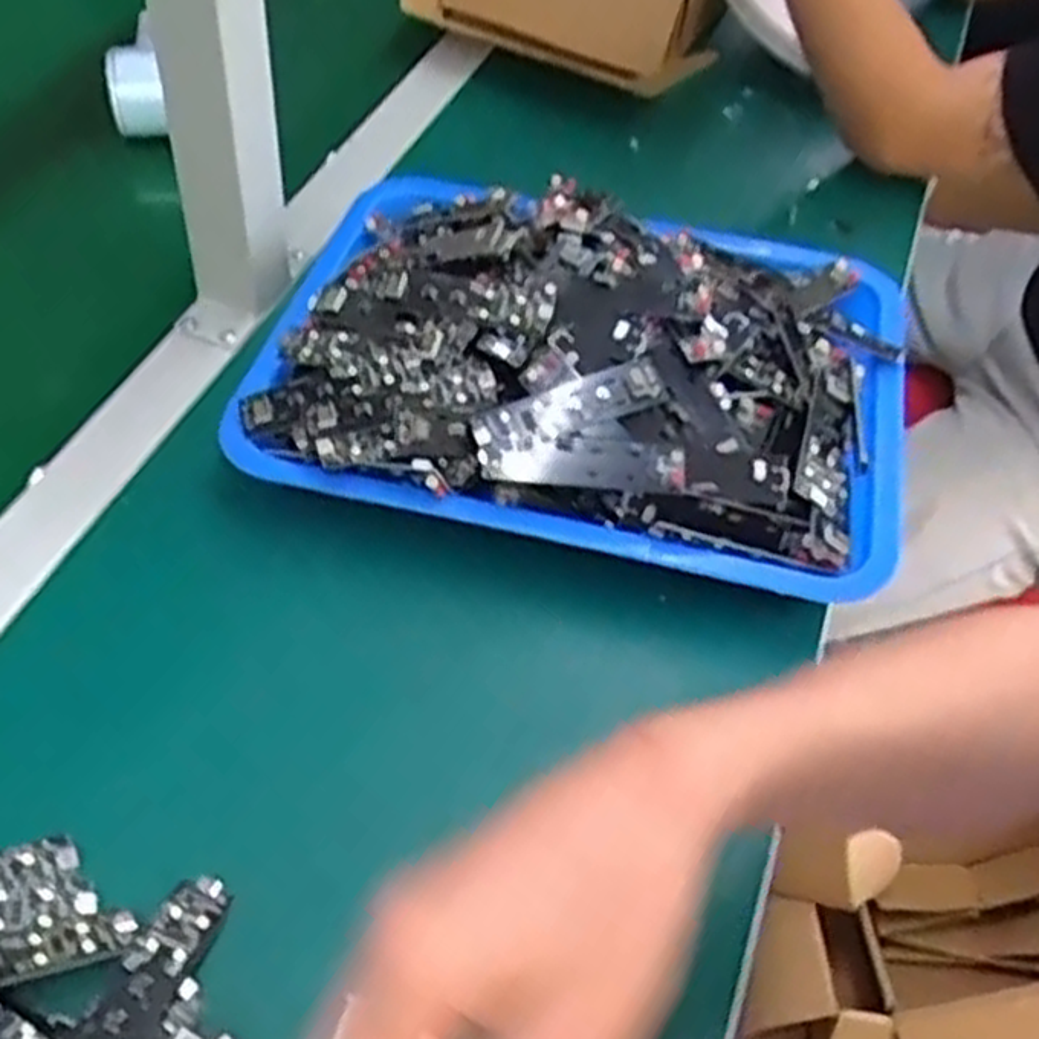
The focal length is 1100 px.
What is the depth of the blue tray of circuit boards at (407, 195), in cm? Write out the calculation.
Opposite edges: (233, 392), (903, 539)
True size: about 35.1 cm
Apparent size = sqrt((903 - 233)^2 + (539 - 392)^2) = 686 px
Distance = focal length * true size / apparent size = 1100 * 35.1 / 686 = 56.3 cm
